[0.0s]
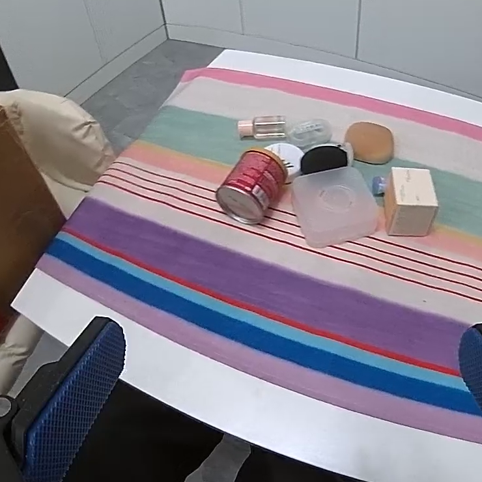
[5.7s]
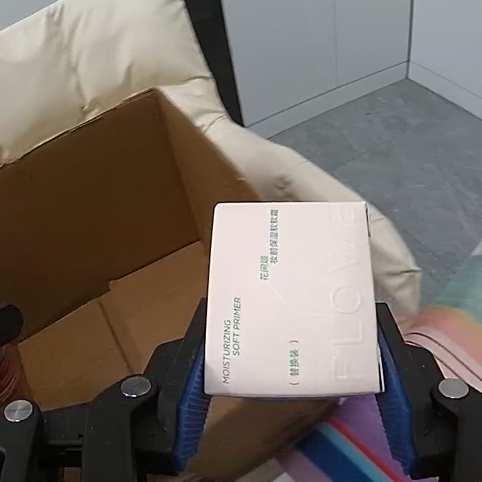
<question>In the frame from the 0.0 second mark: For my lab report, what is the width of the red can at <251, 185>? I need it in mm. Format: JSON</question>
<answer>{"result_mm": 58}</answer>
